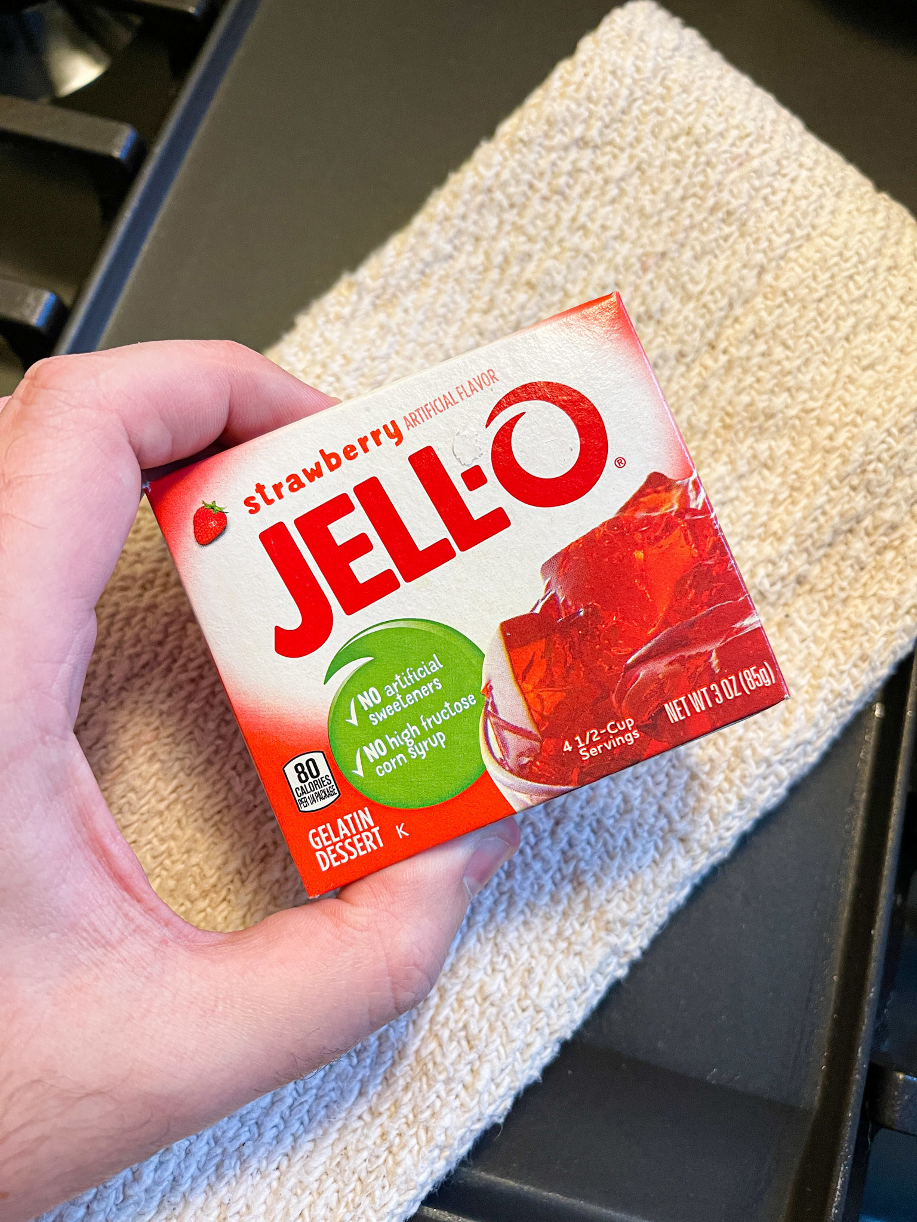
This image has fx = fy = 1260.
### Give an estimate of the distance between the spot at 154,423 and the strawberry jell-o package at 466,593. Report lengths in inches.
Looks like 2.4 inches.

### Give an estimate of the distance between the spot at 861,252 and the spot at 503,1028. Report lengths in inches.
Looks like 7.1 inches.

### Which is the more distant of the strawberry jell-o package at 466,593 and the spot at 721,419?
The spot at 721,419 is farther.

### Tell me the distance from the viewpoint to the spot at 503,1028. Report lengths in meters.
0.250 meters.

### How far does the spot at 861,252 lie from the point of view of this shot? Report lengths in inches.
Roughly 10.7 inches.

